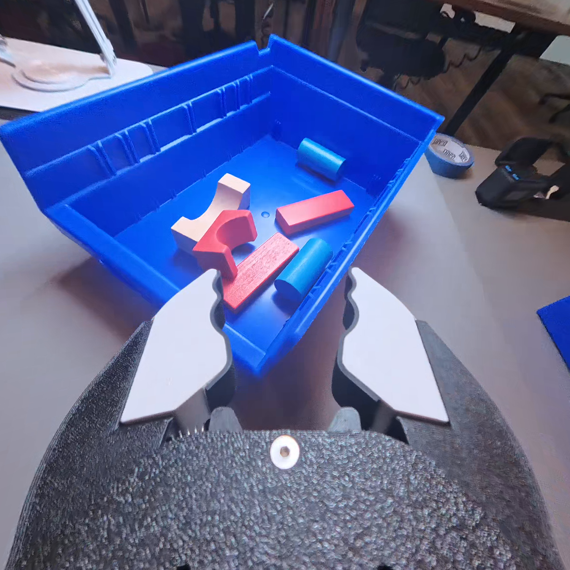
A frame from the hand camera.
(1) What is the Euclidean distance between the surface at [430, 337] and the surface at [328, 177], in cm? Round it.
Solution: About 28 centimeters, straight-line.
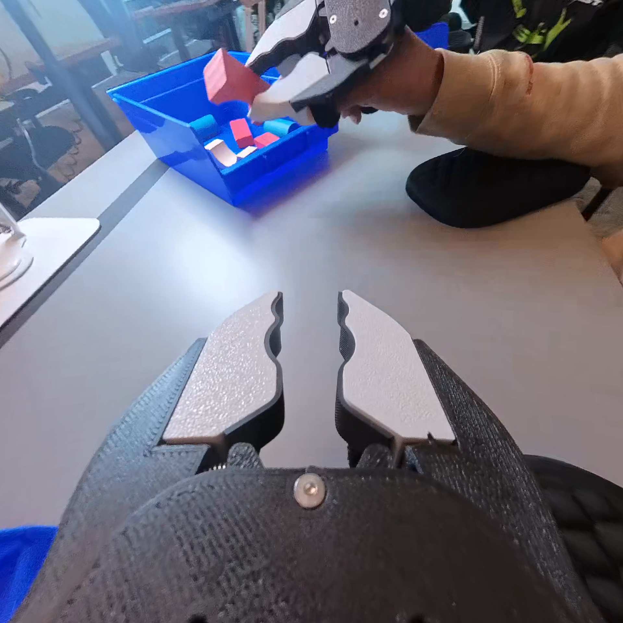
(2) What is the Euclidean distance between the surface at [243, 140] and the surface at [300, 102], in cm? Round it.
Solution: About 25 centimeters, straight-line.
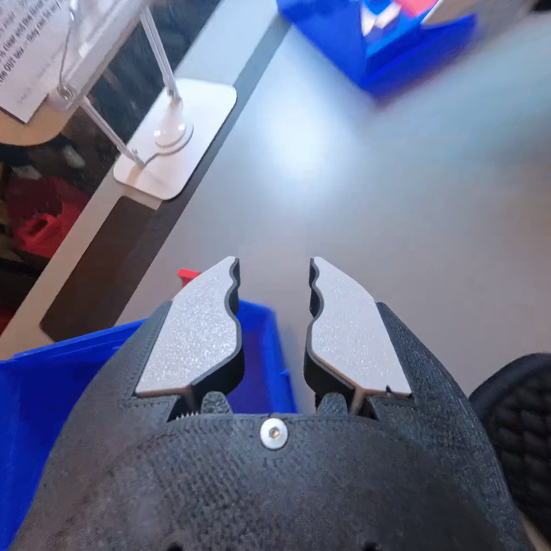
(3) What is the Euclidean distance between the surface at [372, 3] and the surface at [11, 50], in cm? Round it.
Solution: About 48 centimeters, straight-line.
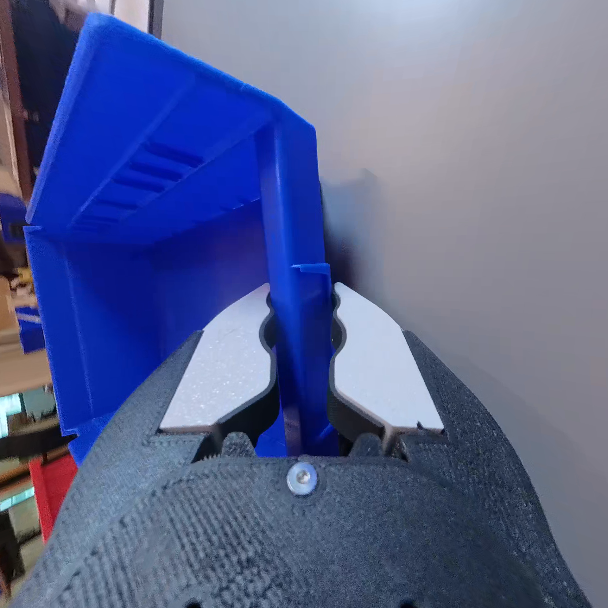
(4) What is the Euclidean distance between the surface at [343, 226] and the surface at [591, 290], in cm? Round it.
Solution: About 10 centimeters, straight-line.
